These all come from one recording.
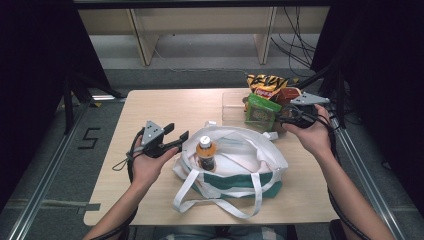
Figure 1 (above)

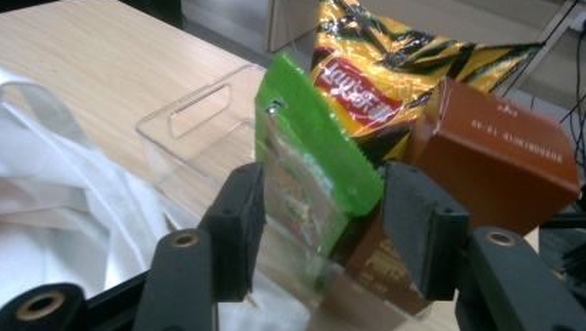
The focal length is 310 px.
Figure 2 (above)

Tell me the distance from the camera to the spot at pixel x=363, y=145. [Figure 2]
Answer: 7.7 inches
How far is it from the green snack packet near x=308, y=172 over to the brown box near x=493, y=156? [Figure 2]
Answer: 3.7 inches
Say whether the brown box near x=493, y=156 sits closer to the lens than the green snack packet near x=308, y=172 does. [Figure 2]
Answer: yes
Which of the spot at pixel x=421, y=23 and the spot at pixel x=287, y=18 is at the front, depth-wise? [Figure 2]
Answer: the spot at pixel x=421, y=23
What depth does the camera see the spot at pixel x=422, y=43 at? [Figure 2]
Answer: 8.4 inches
